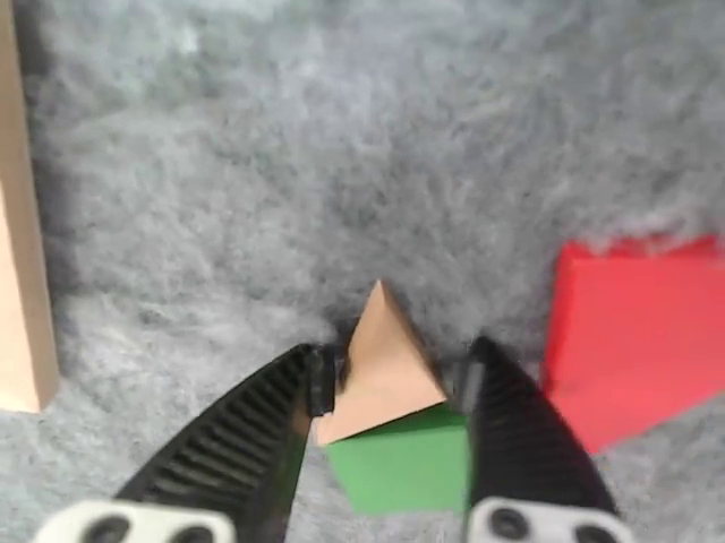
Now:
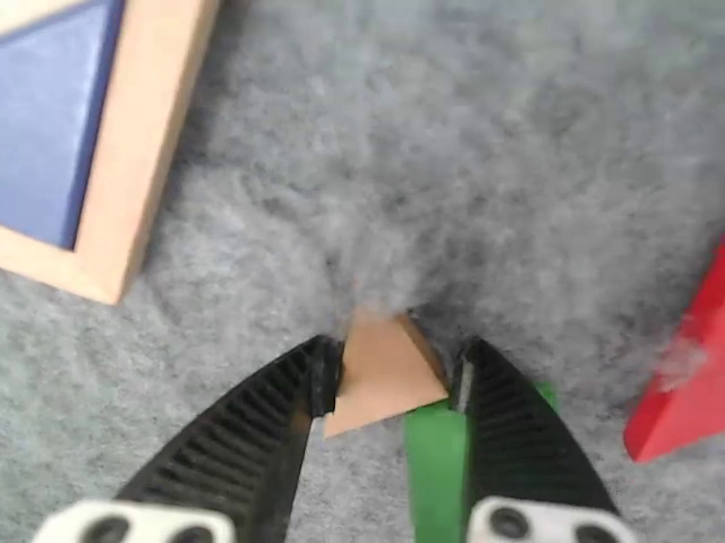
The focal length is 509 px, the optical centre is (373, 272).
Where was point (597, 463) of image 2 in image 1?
hidden
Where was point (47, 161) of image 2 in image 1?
out of view
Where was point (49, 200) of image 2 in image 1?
out of view
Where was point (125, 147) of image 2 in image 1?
out of view
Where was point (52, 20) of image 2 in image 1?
out of view
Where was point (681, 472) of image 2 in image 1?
hidden
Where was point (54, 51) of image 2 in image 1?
out of view
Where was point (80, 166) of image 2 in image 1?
out of view
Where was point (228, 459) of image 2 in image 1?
on the gripper
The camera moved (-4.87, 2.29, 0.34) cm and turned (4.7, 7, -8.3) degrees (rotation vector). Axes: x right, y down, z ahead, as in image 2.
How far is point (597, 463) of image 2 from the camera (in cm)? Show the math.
In image 1: hidden, so can't triangulate
Depth by eye ≈ 13.7 cm
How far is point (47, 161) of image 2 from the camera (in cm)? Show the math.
In image 1: out of view, so can't triangulate
Depth by eye ≈ 8.8 cm
